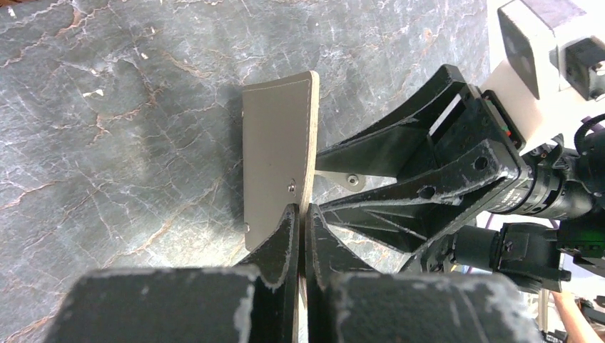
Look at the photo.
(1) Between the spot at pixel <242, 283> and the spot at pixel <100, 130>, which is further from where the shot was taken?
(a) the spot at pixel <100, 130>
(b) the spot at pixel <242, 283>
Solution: a
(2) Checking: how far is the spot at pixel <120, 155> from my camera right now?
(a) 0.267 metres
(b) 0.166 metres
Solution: b
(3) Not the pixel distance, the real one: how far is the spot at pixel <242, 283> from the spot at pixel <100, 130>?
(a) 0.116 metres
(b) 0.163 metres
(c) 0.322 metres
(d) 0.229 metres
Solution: b
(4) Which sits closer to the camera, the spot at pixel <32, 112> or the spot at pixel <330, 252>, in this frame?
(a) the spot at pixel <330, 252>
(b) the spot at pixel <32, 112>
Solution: a
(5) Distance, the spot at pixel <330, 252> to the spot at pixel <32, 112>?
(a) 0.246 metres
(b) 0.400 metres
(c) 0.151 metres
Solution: c
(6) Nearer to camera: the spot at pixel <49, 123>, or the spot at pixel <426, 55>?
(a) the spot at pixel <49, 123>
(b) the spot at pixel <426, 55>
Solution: a
